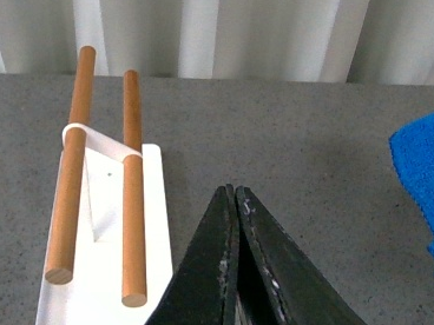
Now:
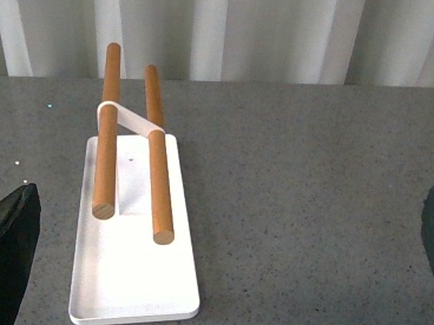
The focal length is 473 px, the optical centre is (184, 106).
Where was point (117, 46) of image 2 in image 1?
[91, 50]
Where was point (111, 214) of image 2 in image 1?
[68, 280]
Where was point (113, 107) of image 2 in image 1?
[81, 131]
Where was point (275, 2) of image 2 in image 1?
out of view
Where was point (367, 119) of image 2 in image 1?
[371, 124]
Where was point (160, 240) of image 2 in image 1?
[131, 303]
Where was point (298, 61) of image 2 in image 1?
[297, 58]
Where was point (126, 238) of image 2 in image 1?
[99, 276]
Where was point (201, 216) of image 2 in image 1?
[186, 243]
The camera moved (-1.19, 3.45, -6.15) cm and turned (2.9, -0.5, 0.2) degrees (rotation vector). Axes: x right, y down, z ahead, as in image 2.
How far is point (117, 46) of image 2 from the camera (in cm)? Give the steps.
Same point in image 1: (91, 50)
Lens distortion: small
Corrected for the turn = (91, 50) rotated by (-2.9, 0.5, -0.2) degrees = (96, 75)
Parallax in y = 75 − 46 = 29 px
Pixels from centre = 75 − 106 = -31 px
Depth = (focal length × move down − pixels from centre × move ahead) ÷ parallax = (473 × 3.45 − (-31) × (-6.15)) ÷ 29 = (1631.85 − 190.65) ÷ 29 = 1441.2 ÷ 29 = 49.7 cm
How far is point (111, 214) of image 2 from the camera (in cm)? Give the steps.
Same point in image 1: (68, 280)
Lens distortion: small
Corrected for the turn = (68, 280) rotated by (-2.9, 0.5, -0.2) degrees = (71, 308)
Parallax in y = 308 − 214 = 94 px
Pixels from centre = 308 − 106 = 202 px
Depth = (focal length × move down − pixels from centre × move ahead) ÷ parallax = (473 × 3.45 − 202 × (-6.15)) ÷ 94 = (1631.85 − (-1242.3)) ÷ 94 = 2874.15 ÷ 94 = 30.6 cm
